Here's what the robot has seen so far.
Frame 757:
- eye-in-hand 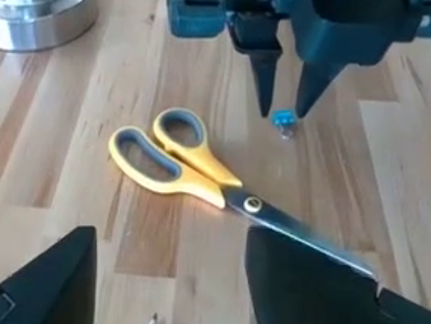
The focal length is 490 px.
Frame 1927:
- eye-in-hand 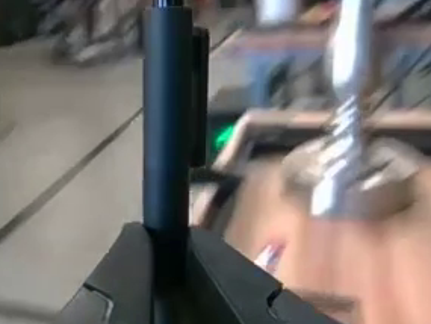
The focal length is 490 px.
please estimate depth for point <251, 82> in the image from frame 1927 Around 65.5 inches
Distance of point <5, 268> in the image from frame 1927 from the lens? Around 75.7 inches
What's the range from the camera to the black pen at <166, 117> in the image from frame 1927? Around 4.0 inches
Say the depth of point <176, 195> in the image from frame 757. Around 13.4 inches
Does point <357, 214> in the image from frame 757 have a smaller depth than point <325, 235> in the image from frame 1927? Yep
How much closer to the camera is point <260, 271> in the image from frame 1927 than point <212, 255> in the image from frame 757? 9.0 inches
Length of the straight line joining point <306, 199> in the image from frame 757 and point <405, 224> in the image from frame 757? Around 2.5 inches
